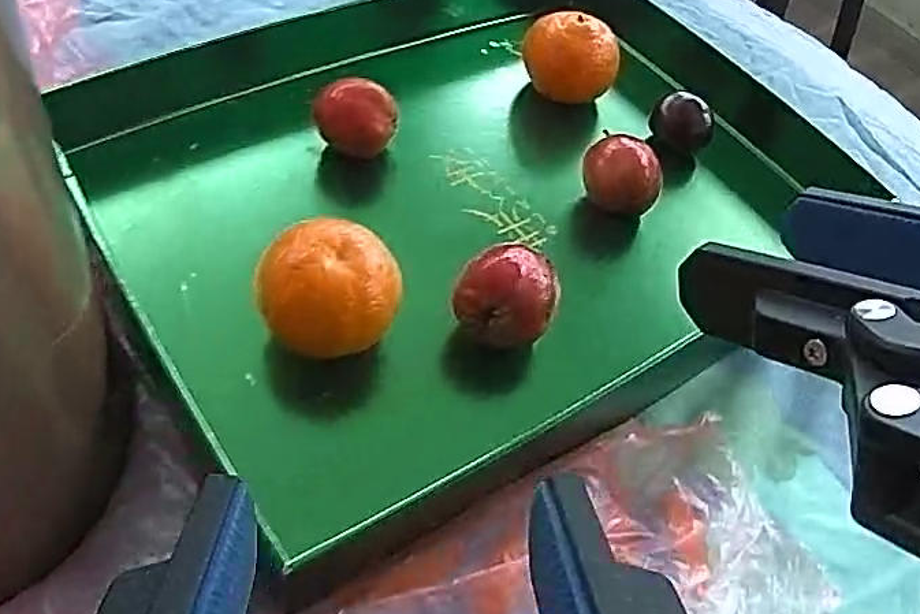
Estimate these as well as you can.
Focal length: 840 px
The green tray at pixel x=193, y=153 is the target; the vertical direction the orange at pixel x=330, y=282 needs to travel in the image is up.
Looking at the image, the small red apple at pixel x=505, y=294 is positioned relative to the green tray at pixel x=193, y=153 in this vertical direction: down.
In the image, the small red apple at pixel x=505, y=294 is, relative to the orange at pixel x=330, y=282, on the right.
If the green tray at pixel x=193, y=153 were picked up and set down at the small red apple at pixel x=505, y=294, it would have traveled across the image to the right.
